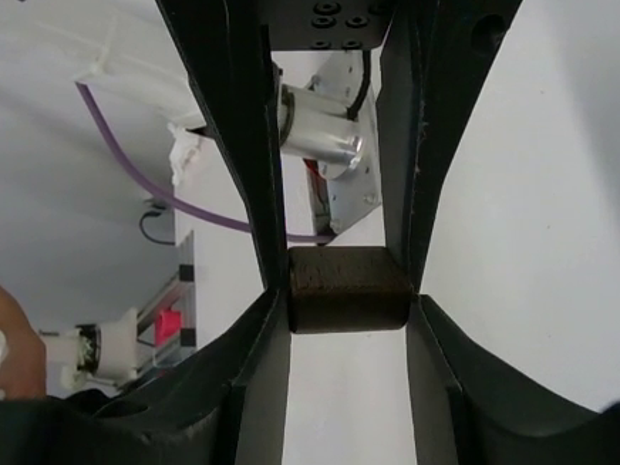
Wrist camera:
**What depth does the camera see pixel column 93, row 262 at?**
162.9 centimeters

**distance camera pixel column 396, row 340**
47.3 centimeters

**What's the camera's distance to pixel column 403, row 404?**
45.6 centimeters

